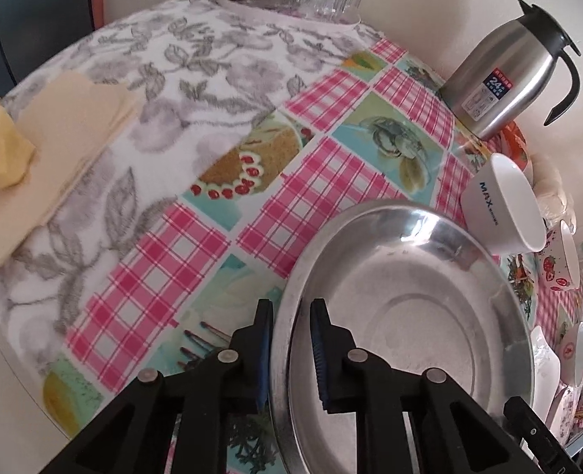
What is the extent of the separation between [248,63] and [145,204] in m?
0.191

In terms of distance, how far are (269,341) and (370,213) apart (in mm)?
94

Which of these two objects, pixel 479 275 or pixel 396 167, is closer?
pixel 479 275

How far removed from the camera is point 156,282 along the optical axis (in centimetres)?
14.1

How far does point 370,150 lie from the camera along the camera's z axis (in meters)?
0.228

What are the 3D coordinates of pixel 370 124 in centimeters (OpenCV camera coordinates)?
(8.2, -11.8, 24.4)

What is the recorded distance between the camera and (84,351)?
0.110 meters

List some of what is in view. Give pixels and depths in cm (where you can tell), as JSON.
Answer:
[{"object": "round steel plate", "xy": [408, 313], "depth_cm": 15.9}, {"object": "steel thermos jug", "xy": [506, 75]}]

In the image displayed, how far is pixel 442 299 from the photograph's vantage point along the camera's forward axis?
171 millimetres

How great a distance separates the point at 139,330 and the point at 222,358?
0.089m

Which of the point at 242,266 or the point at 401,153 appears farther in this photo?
the point at 401,153

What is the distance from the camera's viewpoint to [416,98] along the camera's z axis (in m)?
0.301

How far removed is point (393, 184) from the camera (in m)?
0.220

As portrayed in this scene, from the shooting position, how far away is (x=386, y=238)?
0.164m

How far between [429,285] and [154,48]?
1.225 feet

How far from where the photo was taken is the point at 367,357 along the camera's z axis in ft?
0.245

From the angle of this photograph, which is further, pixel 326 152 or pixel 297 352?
pixel 326 152

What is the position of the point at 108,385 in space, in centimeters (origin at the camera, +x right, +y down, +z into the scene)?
(-11.0, 8.9, 10.8)
